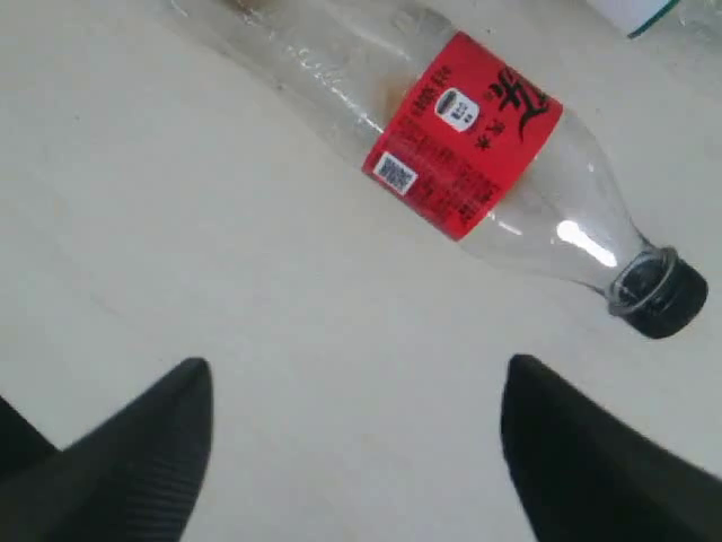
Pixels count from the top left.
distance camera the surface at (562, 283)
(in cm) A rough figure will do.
25
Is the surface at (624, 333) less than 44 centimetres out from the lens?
Yes
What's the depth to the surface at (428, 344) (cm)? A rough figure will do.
26
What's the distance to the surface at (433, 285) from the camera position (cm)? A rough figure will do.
26
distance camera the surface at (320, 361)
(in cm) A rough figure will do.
27
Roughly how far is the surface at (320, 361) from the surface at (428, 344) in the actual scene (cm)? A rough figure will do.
5
